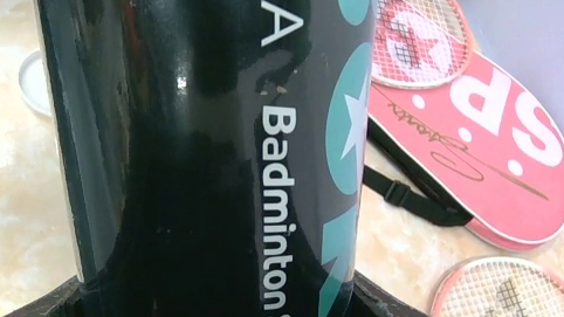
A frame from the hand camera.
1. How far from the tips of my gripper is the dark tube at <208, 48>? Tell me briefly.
It's 9.1 cm.
